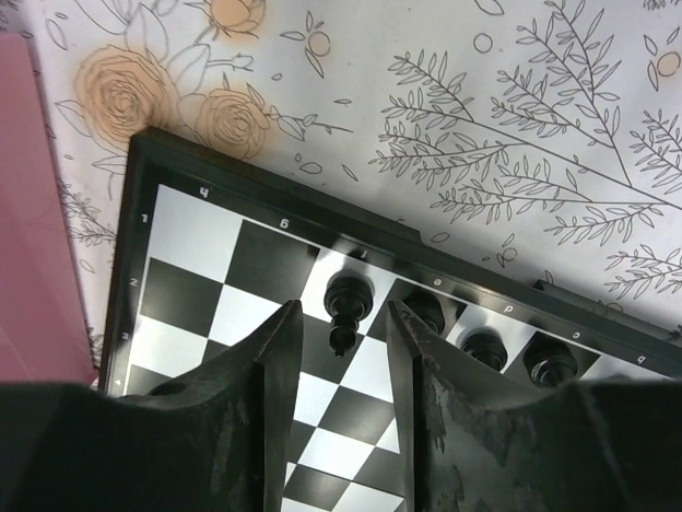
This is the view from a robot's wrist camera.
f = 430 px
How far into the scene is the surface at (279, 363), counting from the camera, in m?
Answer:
0.105 m.
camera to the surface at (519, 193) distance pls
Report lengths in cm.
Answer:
16.5 cm.
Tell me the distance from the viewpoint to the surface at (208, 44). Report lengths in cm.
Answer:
15.0 cm.
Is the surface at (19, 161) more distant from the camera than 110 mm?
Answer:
Yes.
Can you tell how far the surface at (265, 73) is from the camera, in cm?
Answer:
15.3 cm.
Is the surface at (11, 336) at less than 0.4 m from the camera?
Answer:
Yes.
